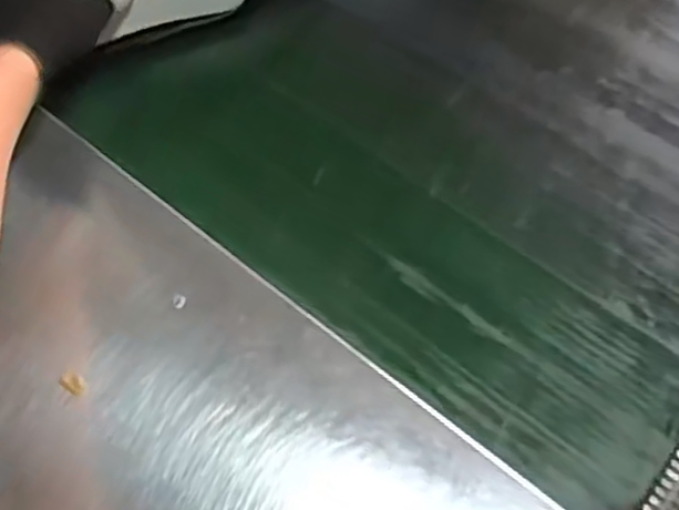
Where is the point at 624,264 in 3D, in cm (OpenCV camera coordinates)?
(17.8, 0.4, 54.7)

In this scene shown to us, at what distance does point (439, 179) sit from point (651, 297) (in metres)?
0.149

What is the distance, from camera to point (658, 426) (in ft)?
1.649

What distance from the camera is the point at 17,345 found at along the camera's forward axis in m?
0.451

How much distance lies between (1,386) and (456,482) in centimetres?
25.6

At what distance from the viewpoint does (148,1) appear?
0.572 m

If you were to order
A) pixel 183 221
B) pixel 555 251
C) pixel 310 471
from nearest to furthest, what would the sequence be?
pixel 310 471, pixel 183 221, pixel 555 251

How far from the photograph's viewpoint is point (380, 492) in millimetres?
446

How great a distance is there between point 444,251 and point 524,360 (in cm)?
8.3

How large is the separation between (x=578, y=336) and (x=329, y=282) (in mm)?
155

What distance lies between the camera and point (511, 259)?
54.7 cm

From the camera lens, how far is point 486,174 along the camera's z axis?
1.871 ft

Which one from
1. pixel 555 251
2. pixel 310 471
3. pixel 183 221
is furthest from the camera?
pixel 555 251

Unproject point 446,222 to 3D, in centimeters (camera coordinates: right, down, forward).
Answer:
(6.9, -2.3, 55.2)

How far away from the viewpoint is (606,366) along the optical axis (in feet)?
1.698

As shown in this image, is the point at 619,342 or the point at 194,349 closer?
the point at 194,349

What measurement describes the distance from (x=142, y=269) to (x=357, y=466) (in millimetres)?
169

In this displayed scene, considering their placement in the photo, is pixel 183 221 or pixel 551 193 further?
pixel 551 193

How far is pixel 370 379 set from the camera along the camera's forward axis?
0.475m

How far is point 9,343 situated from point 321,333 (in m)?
0.184

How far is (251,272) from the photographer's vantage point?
1.639 feet

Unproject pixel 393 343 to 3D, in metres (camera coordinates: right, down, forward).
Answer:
(0.031, 0.053, 0.510)
